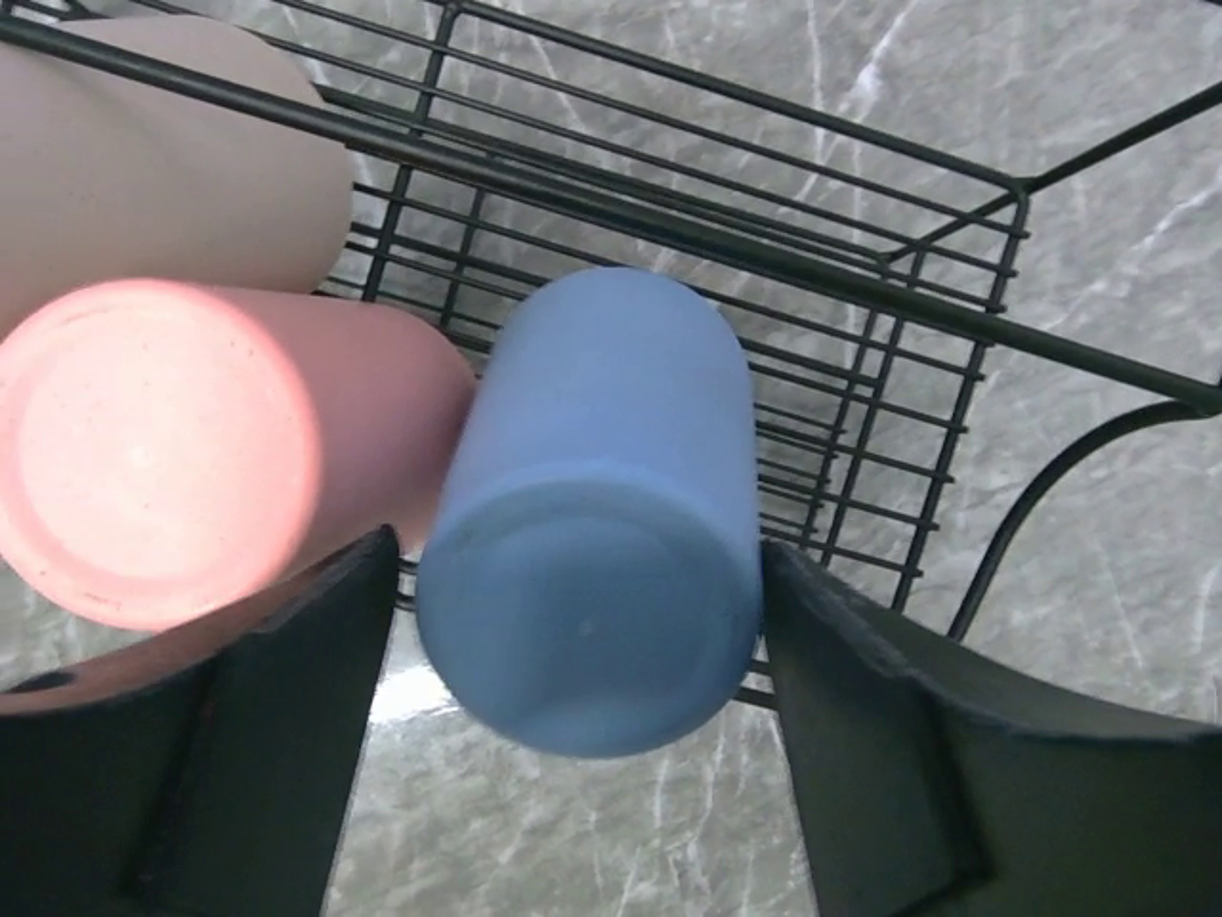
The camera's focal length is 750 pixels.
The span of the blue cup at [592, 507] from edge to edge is 5.7 cm.
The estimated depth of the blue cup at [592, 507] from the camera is 12.3 cm.
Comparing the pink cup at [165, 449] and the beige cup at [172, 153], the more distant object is the beige cup.
